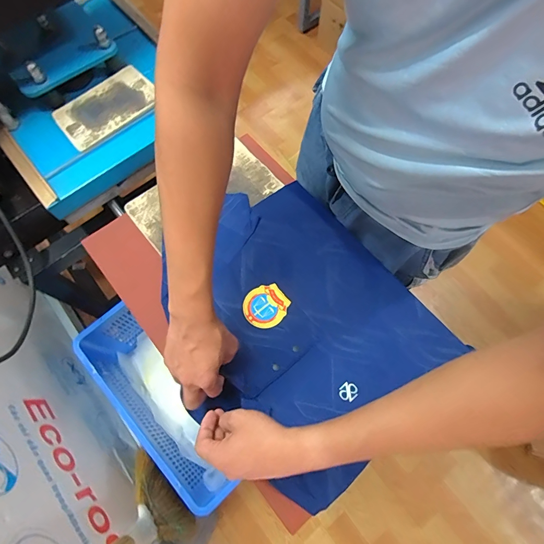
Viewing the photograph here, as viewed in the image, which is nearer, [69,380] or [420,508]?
[69,380]

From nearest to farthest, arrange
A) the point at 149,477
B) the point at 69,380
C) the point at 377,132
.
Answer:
1. the point at 377,132
2. the point at 149,477
3. the point at 69,380

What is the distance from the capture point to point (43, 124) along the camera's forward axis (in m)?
0.684

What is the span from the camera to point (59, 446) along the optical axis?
0.780 m

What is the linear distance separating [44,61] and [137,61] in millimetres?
169

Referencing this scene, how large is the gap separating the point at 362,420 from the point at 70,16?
0.890m

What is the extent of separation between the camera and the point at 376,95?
0.320m

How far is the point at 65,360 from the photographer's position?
107.6cm

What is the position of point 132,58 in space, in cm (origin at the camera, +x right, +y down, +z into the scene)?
(-29.0, -44.3, 71.6)

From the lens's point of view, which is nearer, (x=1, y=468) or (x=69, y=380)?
(x=1, y=468)

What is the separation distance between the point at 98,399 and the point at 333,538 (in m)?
0.914

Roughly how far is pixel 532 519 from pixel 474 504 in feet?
0.571

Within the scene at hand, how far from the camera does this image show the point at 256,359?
0.575m

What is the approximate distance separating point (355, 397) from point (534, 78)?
18.60 inches

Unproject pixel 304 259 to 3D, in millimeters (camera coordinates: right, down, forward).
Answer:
(59, -22, 630)

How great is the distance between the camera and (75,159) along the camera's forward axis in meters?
0.653

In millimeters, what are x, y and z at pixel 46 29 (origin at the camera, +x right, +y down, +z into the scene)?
(-437, -470, 668)

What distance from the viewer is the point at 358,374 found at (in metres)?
0.570

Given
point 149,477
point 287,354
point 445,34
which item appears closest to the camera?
point 445,34

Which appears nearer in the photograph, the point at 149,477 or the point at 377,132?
the point at 377,132

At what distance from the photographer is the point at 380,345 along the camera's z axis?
1.923 ft

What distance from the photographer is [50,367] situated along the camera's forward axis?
972 mm

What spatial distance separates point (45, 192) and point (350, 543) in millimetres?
1371
